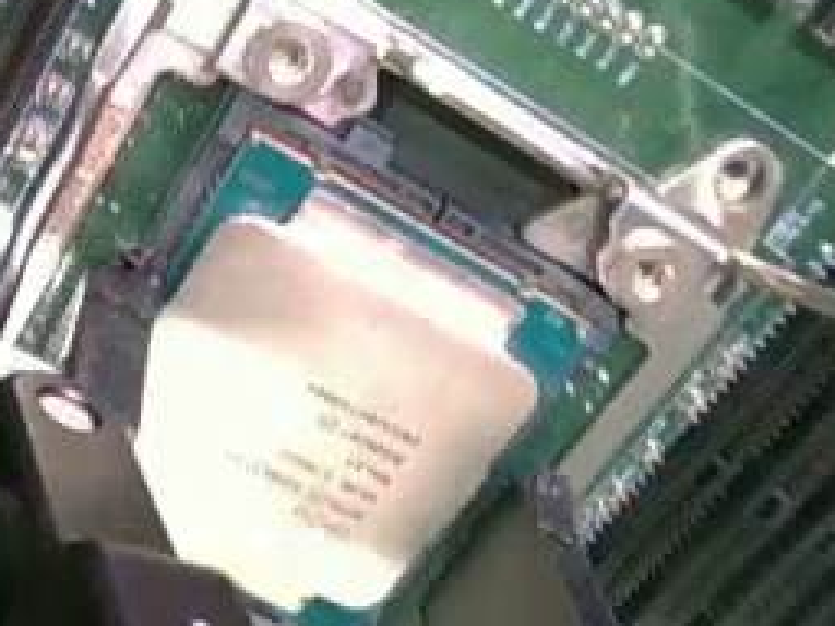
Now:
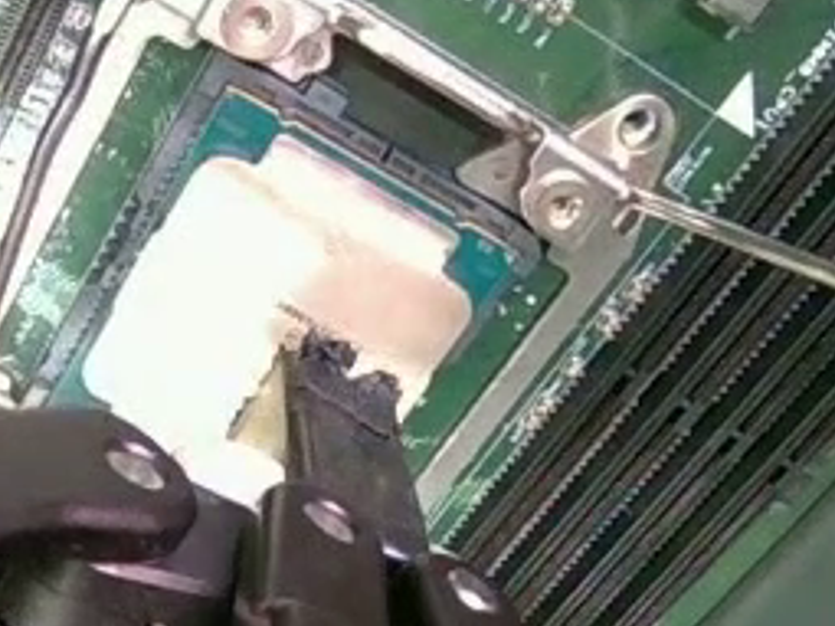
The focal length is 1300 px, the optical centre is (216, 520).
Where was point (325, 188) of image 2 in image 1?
[367, 251]
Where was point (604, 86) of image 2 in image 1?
[698, 131]
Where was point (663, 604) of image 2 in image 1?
out of view
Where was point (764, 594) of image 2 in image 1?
out of view
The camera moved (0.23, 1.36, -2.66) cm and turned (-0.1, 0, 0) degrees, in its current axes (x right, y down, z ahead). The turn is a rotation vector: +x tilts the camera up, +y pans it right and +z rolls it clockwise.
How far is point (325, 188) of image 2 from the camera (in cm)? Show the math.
Match in image 1: (367, 251)
Lens distortion: small
With the camera's turn undone = (367, 251) rotated by (0.1, 0, 0) degrees = (367, 249)
Parallax in y = 249 − 188 = 61 px
Pixels from centre = 249 − 520 = -271 px
Depth = (focal length × move down − pixels from centre × move ahead) / parallax = (1300 × 1.36 − (-271) × (-2.66)) / 61 = (1768 − 720.86) / 61 = 1047.14 / 61 = 17.2 cm
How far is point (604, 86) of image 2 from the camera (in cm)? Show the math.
Match in image 1: (698, 131)
Lens distortion: small
With the camera's turn undone = (698, 131) rotated by (0.1, 0, 0) degrees = (698, 129)
Parallax in x = 698 − 604 = 94 px
Pixels from centre = 698 − 216 = 482 px
Depth = (focal length × move right − pixels from centre × move ahead) / parallax = (1300 × 0.23 − 482 × (-2.66)) / 94 = (299 − (-1282.12)) / 94 = 1581.12 / 94 = 16.8 cm
